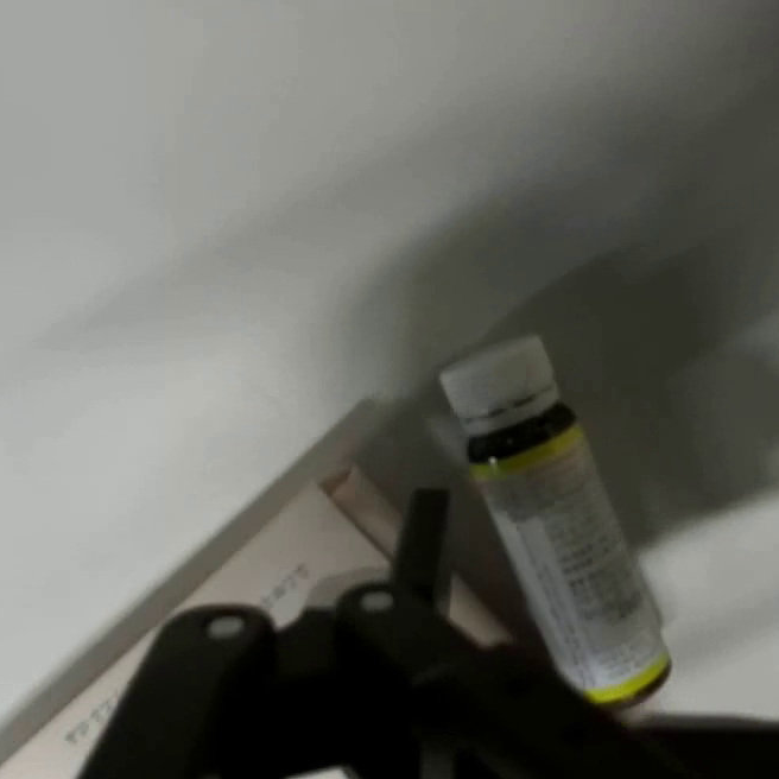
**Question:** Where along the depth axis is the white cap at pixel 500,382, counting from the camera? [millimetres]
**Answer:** I'd estimate 165 mm.

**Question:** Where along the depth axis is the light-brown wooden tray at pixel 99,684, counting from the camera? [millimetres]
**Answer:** I'd estimate 200 mm.

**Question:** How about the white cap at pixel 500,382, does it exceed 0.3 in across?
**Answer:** Yes

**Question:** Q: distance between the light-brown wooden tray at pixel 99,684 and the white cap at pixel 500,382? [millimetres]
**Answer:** Looks like 120 mm.

